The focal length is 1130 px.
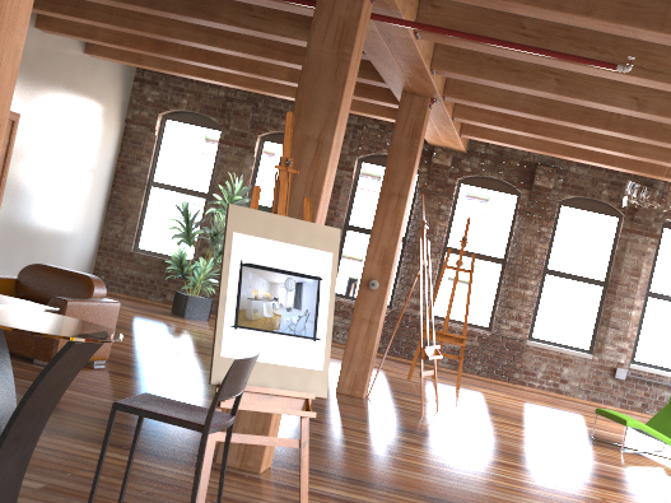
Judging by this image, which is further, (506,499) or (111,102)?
(111,102)

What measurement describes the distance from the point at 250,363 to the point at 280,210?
1.84 m

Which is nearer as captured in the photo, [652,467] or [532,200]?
[652,467]

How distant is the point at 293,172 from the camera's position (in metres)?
6.27

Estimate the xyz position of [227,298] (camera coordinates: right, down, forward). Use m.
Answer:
(-0.56, 0.25, 5.95)

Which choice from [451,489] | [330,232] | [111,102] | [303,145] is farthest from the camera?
[111,102]

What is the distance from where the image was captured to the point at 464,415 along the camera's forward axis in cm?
1159

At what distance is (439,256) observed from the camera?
16071 mm

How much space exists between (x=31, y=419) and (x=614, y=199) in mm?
12121

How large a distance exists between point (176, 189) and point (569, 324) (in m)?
6.05

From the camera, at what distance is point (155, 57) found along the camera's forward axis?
48.5ft

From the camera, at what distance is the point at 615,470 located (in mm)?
10009

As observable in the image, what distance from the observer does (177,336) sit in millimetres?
13247

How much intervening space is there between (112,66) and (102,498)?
11.1 m

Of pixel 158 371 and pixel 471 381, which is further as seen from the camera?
pixel 471 381

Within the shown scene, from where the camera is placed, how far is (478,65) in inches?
382

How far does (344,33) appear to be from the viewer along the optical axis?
22.7ft

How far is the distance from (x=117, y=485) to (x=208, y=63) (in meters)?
7.90

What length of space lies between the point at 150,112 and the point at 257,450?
10.5m

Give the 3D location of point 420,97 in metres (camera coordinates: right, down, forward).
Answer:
(0.85, -1.53, 11.25)

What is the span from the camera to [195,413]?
14.9 feet

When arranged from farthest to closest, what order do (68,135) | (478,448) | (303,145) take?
(68,135) > (478,448) > (303,145)

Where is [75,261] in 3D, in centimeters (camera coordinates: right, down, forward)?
(-359, 15, 1615)
